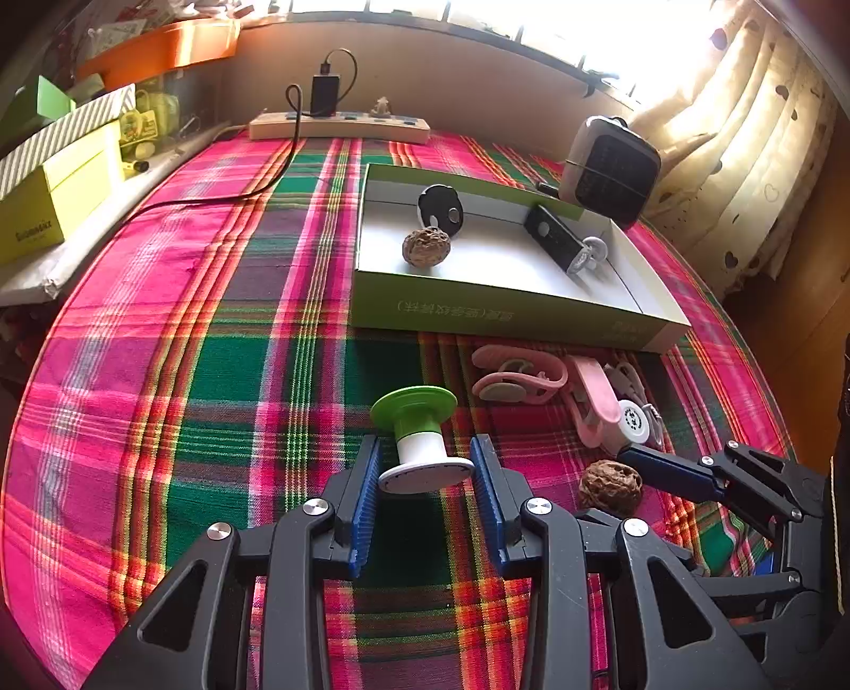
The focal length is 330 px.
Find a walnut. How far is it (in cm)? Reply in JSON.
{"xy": [609, 485], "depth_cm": 11.4}
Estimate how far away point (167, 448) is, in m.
0.106
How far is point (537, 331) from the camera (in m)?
0.179
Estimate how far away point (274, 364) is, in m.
0.144
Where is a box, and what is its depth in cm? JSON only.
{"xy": [609, 310], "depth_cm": 16.7}
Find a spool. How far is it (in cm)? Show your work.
Position in the image: (411, 413)
Edge pixels: (415, 386), (428, 491)
Size in the image = √((428 - 415)² + (491 - 386)²) = 106 px
Physical size ≈ 3.7 cm
Depth = focal length × physical size / size in the image = 330 × 3.7 / 106 = 11.5 cm
